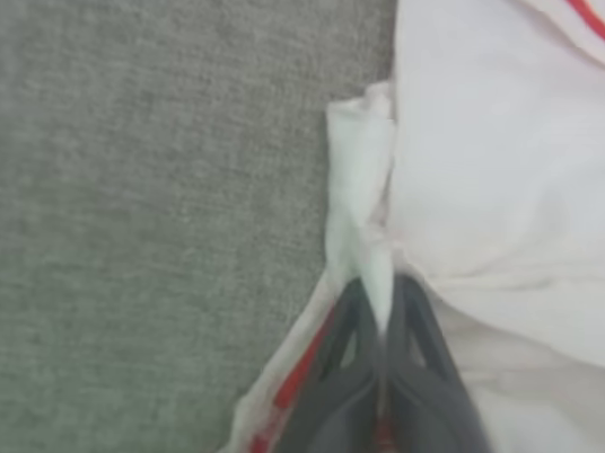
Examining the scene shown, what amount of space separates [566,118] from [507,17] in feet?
0.085

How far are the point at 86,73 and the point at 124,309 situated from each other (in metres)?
0.039

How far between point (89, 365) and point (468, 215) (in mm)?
74

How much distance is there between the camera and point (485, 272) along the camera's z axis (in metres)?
0.111

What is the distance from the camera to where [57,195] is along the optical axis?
0.095m

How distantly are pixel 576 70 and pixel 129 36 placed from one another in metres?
0.094

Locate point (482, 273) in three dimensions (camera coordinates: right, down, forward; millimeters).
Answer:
(37, 10, 111)

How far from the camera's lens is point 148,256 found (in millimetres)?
97

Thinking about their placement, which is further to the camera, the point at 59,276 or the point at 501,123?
the point at 501,123

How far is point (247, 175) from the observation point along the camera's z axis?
10.2cm

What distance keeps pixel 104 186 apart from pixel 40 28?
27 mm

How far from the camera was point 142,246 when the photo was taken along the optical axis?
9.7 cm

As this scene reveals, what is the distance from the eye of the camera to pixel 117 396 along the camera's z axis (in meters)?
0.095

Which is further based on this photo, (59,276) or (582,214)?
(582,214)

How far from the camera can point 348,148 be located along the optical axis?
0.104m

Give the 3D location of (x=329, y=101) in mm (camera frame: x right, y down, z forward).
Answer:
(5, -24, 107)

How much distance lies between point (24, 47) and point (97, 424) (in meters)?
0.061

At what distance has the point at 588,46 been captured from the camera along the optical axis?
12.3 centimetres

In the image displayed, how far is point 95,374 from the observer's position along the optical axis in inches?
3.73

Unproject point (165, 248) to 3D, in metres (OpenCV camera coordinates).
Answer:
(-0.023, 0.004, 0.097)
